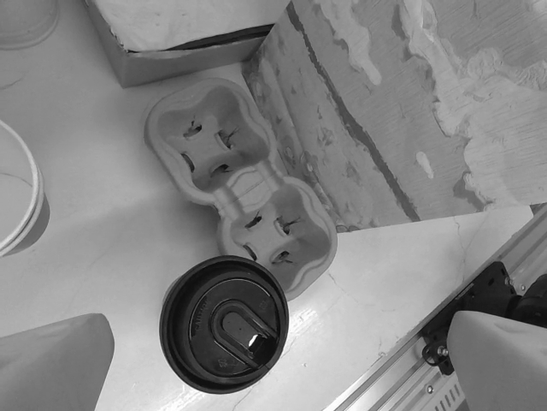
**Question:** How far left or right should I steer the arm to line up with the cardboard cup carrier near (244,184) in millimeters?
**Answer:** left 31

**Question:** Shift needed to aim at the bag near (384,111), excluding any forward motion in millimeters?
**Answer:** right 79 and up 27

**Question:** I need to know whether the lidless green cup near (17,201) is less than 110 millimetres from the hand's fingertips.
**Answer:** No.

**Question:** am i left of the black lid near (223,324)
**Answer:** No.

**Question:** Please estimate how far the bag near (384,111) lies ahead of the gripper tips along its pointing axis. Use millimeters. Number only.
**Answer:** 185

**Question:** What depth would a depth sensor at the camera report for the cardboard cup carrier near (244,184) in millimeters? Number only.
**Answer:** 307

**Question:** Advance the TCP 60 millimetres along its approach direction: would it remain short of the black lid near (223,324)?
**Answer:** Yes.

